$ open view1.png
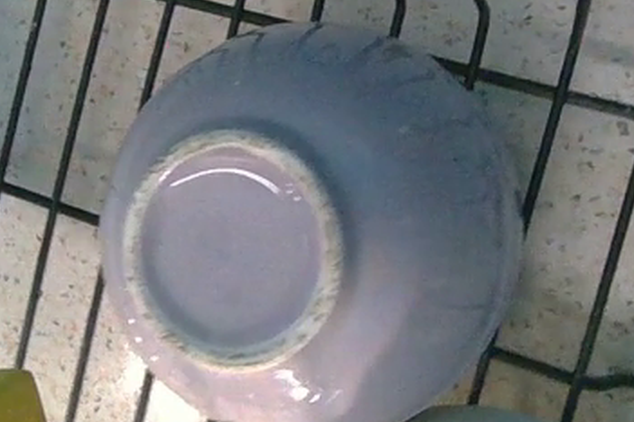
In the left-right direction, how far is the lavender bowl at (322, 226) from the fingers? 1 centimetre to the left
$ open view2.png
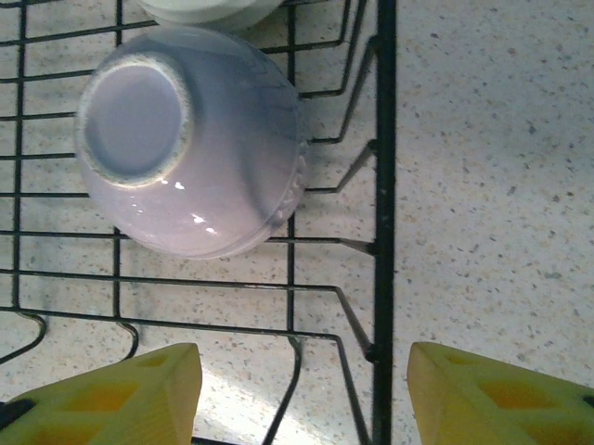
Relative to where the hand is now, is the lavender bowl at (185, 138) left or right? left
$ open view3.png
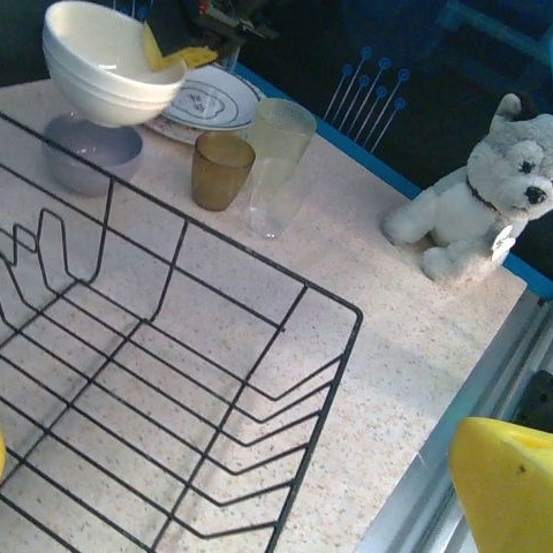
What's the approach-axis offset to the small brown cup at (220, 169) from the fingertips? 44 centimetres
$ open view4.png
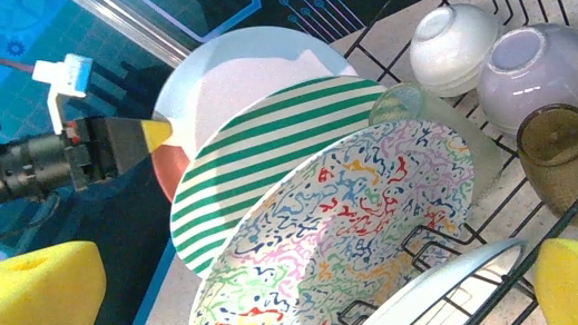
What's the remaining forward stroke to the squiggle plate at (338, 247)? 16 centimetres
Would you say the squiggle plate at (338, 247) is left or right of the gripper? right
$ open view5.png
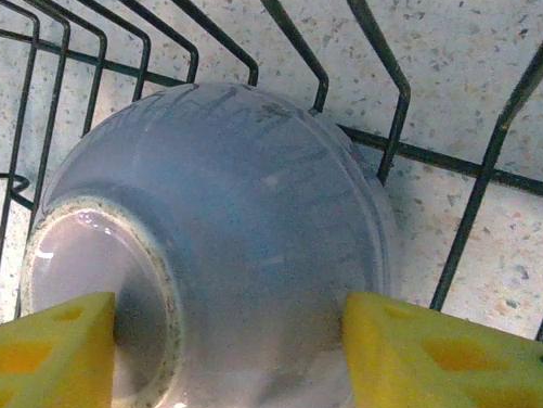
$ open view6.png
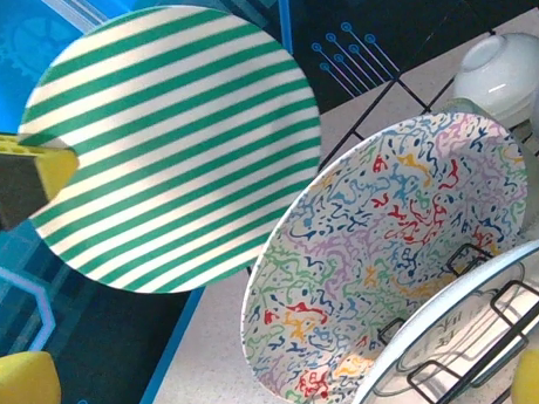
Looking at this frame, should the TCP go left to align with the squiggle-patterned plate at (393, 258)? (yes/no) no
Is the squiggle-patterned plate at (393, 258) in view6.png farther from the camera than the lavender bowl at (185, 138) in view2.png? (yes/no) yes
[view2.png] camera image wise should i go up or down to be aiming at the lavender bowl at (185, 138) up
